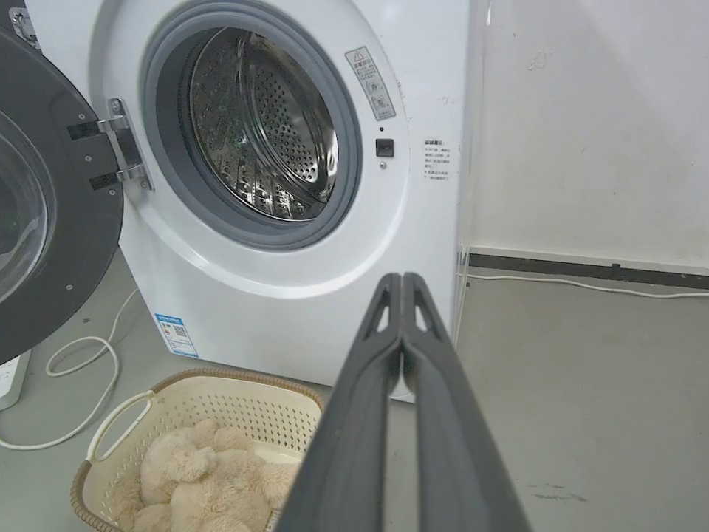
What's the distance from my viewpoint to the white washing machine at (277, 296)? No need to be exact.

62 cm.

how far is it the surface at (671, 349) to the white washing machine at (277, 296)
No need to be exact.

83 cm.

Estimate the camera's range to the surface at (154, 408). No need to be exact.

59 cm.

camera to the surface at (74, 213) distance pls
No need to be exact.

55 cm.

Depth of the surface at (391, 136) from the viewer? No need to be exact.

44 cm.

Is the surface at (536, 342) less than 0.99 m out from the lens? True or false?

True.

